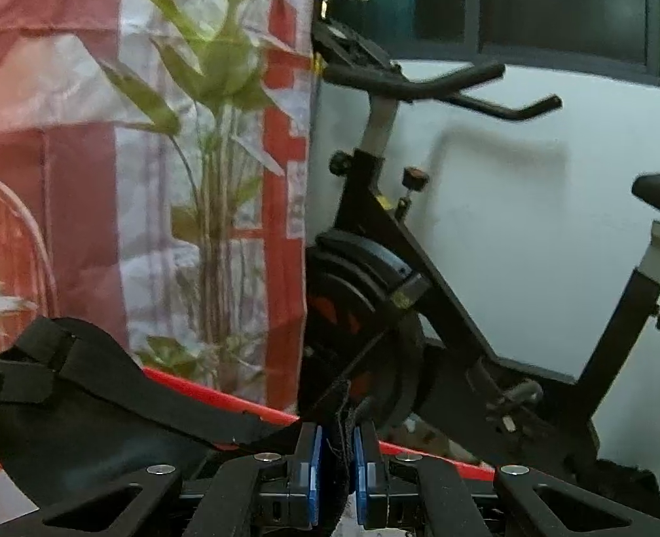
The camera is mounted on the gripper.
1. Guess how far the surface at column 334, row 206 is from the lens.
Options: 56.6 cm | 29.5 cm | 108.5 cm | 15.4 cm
108.5 cm
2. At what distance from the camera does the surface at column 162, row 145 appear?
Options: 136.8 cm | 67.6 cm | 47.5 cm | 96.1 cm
67.6 cm
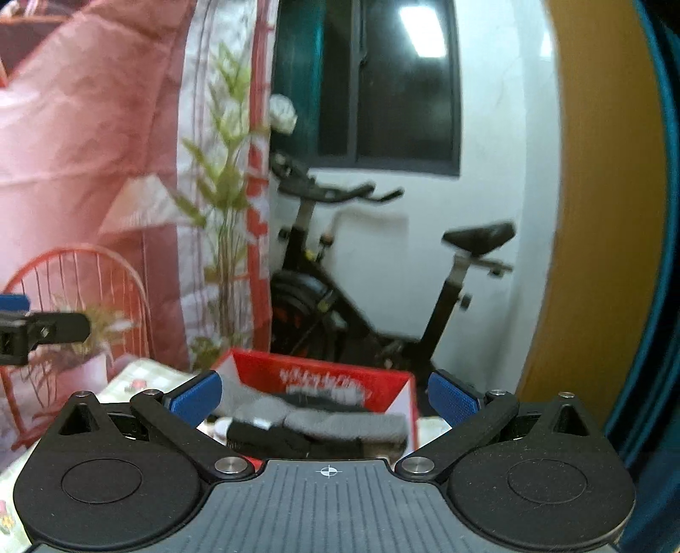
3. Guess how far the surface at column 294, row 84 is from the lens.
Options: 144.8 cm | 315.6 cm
144.8 cm
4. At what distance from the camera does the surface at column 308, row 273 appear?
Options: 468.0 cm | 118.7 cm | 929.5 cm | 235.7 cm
118.7 cm
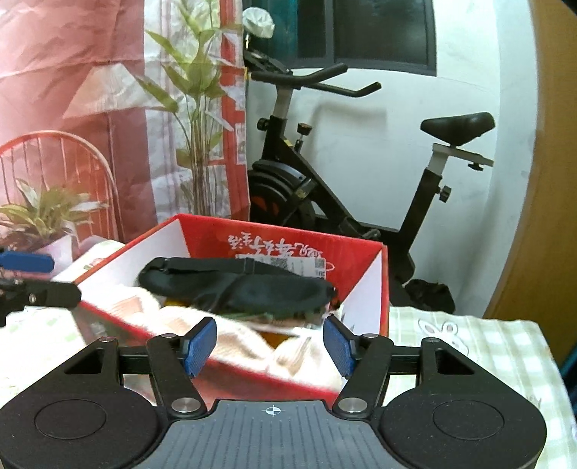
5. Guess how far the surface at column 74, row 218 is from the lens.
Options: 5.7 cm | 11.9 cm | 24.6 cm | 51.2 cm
51.2 cm
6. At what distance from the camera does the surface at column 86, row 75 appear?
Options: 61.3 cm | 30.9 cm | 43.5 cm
43.5 cm
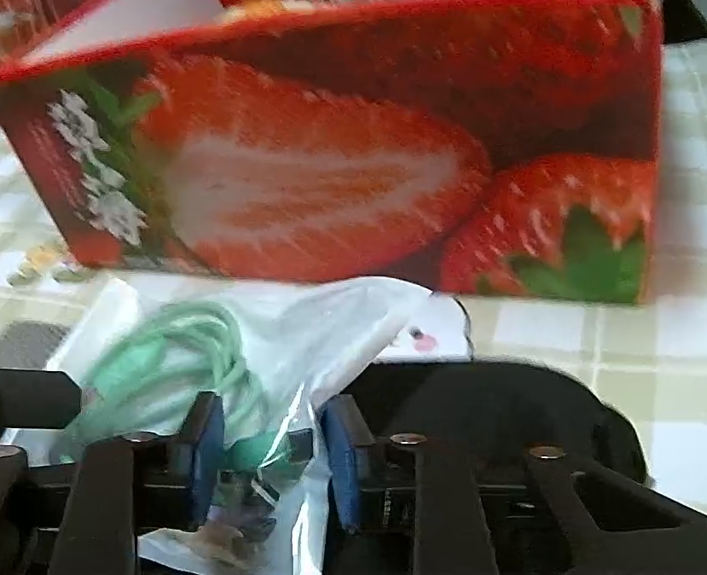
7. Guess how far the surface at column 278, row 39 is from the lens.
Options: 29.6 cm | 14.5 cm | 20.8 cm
20.8 cm
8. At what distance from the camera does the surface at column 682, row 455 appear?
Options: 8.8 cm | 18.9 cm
18.9 cm
